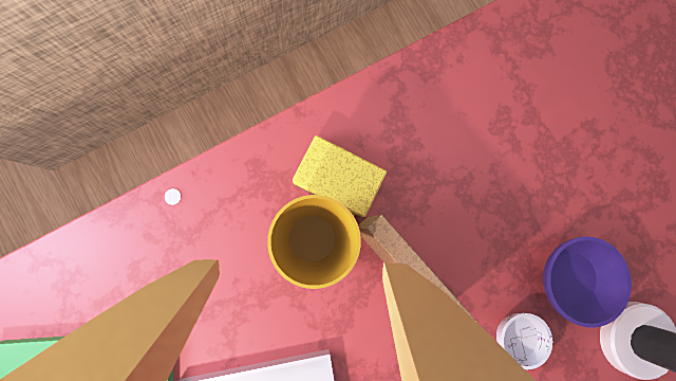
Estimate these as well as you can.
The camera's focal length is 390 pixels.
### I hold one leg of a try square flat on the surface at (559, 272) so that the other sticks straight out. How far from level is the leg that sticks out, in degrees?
90

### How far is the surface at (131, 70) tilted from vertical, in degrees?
0

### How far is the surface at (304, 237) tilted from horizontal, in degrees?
0

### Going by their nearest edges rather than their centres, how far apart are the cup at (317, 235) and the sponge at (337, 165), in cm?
1.5

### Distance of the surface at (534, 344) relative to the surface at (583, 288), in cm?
9.4

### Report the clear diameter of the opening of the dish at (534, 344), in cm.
5.6

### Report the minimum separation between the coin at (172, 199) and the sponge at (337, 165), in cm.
13.4

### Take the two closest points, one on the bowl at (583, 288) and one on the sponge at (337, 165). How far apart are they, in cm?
21.8

